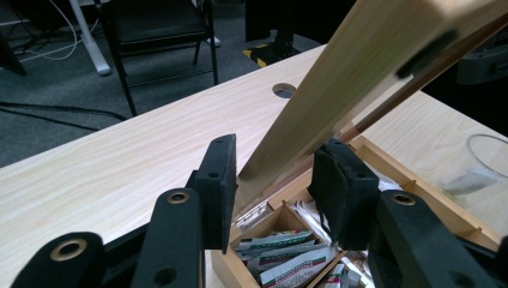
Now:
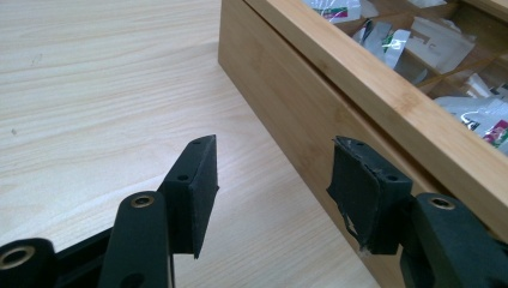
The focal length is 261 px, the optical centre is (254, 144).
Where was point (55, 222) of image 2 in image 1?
out of view
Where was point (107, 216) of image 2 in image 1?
out of view
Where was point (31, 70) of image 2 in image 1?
out of view
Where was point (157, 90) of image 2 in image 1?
out of view
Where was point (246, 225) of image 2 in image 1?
out of view
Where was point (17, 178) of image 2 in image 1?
out of view
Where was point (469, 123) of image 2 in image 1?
out of view
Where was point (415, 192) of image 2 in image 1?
on the gripper
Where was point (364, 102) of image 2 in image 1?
out of view
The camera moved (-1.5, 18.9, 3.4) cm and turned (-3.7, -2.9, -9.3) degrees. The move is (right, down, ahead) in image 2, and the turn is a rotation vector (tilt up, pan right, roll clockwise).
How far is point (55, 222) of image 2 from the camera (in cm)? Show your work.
Match in image 1: out of view, so can't triangulate
Estimated depth ≈ 14.8 cm
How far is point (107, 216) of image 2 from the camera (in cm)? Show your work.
Match in image 1: out of view, so can't triangulate
Estimated depth ≈ 15.4 cm
